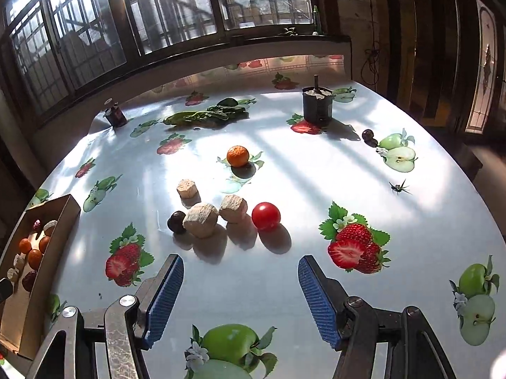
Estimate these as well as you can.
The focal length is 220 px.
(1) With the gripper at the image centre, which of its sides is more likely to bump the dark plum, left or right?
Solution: Left
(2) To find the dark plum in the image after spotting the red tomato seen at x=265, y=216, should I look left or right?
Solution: Left
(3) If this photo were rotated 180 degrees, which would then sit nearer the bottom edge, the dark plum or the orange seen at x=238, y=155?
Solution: The orange
